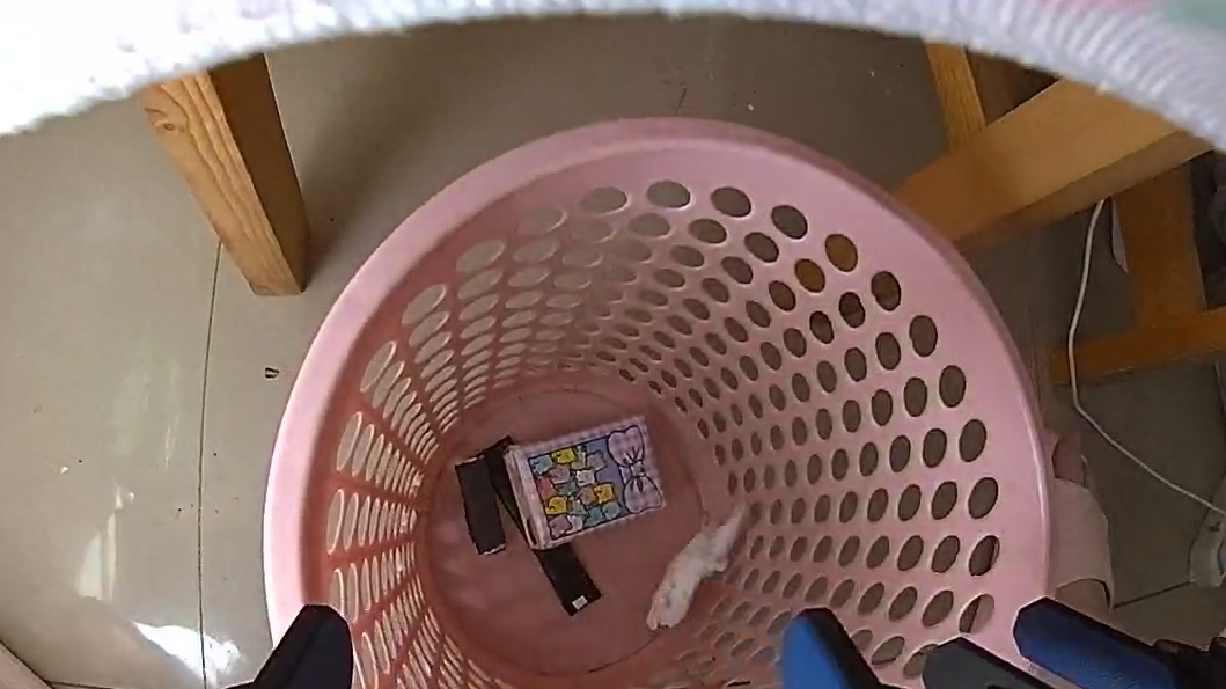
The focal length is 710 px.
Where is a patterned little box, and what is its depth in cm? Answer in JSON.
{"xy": [593, 481], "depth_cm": 36.4}
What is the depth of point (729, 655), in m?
0.34
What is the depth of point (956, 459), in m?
0.24
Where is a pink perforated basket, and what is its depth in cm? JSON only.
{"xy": [292, 490], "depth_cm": 15.2}
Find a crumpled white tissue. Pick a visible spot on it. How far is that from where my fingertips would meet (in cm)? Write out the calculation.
Where the fingertips would meet: pixel (562, 613), depth ~ 13.1 cm
Crumpled white tissue: pixel (691, 571), depth ~ 38.8 cm
Forward = object depth - fingertip depth = 38.8 - 13.1 = 25.7 cm
Right of the fingertips ~ 7.1 cm
Down from the fingertips ~ 4.5 cm
Total distance = sqrt(forward**2 + right**2 + down**2) = sqrt(25.7**2 + 7.1**2 + 4.5**2) = 27.0 cm
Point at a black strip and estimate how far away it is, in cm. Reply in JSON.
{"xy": [570, 583], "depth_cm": 38.0}
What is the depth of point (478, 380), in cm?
32.7
